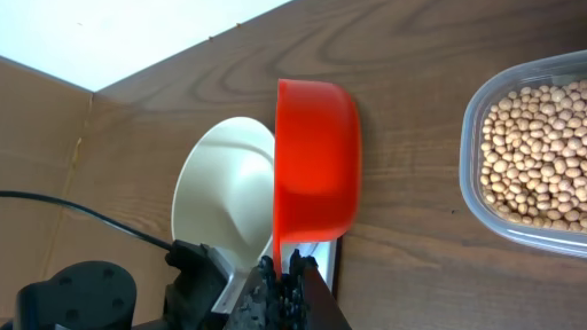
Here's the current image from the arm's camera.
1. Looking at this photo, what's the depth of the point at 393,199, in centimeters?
roughly 36.0cm
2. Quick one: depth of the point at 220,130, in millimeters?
roughly 397mm
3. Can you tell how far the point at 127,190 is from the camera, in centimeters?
roughly 72.3cm
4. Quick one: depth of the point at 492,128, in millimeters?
roughly 259mm
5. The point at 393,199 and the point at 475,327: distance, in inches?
roughly 4.8in
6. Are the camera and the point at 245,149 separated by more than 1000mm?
no
